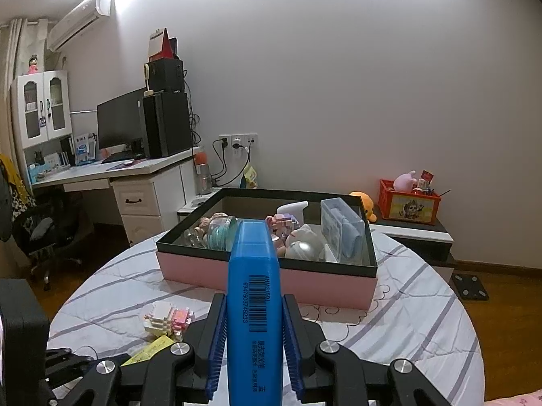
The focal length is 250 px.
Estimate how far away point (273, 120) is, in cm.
130.0
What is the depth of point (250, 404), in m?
0.090
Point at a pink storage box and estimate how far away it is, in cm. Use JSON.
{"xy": [314, 282], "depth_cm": 26.6}
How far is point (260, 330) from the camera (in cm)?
10.0
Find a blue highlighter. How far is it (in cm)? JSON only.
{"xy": [253, 302], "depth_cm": 10.7}
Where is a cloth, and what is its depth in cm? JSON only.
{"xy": [415, 319], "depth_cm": 23.1}
